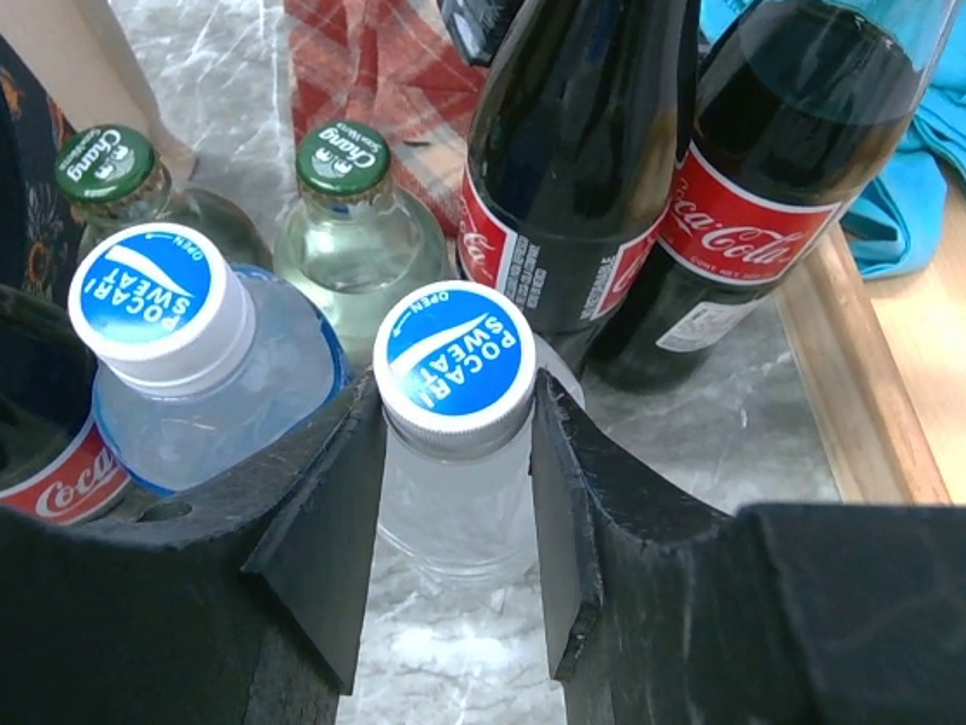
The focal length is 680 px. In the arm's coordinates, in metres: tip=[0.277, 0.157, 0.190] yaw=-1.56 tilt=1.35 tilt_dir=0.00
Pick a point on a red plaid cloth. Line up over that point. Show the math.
Red plaid cloth: at (371, 51)
Spot straight below the gripper: (458, 390)
Error right in the image ≈ -0.057 m
Error up in the image ≈ 0.263 m
Image right, in the arm's axes = (cos(yaw), sin(yaw)) = (cos(-1.56), sin(-1.56)) = (0.011, -1.000)
Image up, in the arm's axes = (-sin(yaw), cos(yaw)) = (1.000, 0.011)
Move = error right · image right + error up · image up = -0.057 · (0.011, -1.000) + 0.263 · (1.000, 0.011) = (0.262, 0.060) m
Goal = tip + move = (0.277, 0.157) + (0.262, 0.060) = (0.539, 0.217) m
Distance to move = √(0.262² + 0.060²) = 0.269 m
Lined up before the move (within 0.02 m)? 0.269 ≥ 0.02, so no
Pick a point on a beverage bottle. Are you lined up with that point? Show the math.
Beverage bottle: at (582, 120)
Spot straight below the gripper: (458, 390)
Error right in the image ≈ 0.028 m
Error up in the image ≈ 0.057 m
Image right, in the arm's axes = (cos(yaw), sin(yaw)) = (cos(-1.56), sin(-1.56)) = (0.011, -1.000)
Image up, in the arm's axes = (-sin(yaw), cos(yaw)) = (1.000, 0.011)
Move = error right · image right + error up · image up = 0.028 · (0.011, -1.000) + 0.057 · (1.000, 0.011) = (0.057, -0.027) m
Goal = tip + move = (0.277, 0.157) + (0.057, -0.027) = (0.334, 0.130) m
Distance to move = √(0.057² + (-0.027)²) = 0.063 m
Lined up (within 0.02 m)? 0.063 ≥ 0.02, so no
